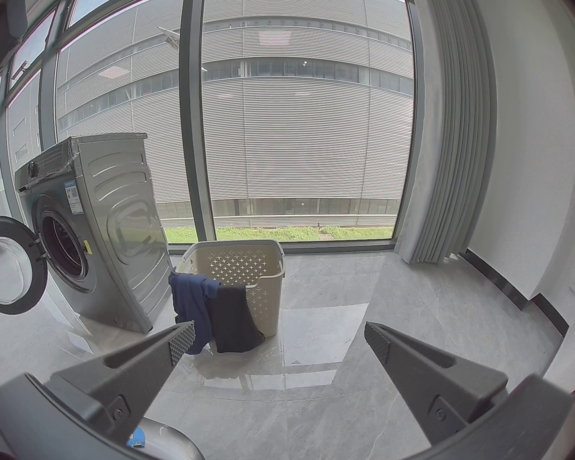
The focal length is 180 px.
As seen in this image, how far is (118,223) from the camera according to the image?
1.692ft

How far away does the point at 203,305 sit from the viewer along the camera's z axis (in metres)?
0.517

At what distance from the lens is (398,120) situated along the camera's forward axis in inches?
41.21

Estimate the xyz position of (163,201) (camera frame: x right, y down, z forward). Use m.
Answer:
(-0.883, -0.207, 1.140)

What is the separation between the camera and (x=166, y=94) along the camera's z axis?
2.710ft

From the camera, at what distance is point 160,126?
0.910 metres

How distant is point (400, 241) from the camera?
1.225m

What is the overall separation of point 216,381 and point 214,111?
4.420 ft

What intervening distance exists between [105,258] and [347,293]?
3.629 ft

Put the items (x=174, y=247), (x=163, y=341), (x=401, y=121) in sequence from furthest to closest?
(x=174, y=247)
(x=401, y=121)
(x=163, y=341)

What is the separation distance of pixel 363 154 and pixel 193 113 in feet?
3.515

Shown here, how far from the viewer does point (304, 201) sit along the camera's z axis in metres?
1.253

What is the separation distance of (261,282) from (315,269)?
2.178ft

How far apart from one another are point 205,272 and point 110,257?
0.398 meters

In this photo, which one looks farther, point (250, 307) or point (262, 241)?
point (262, 241)

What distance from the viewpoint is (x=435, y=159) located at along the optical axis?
0.875 meters

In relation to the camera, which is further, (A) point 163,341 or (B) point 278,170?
(B) point 278,170

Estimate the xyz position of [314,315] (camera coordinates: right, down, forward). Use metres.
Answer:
(0.131, 0.405, 0.826)

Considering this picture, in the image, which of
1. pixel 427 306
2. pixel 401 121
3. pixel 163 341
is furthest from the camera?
pixel 401 121

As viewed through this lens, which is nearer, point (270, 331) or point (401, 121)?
point (270, 331)

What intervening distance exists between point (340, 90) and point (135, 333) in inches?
67.74

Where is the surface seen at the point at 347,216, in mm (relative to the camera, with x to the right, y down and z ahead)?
(443, -101, 1329)

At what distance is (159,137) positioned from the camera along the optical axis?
37.04 inches
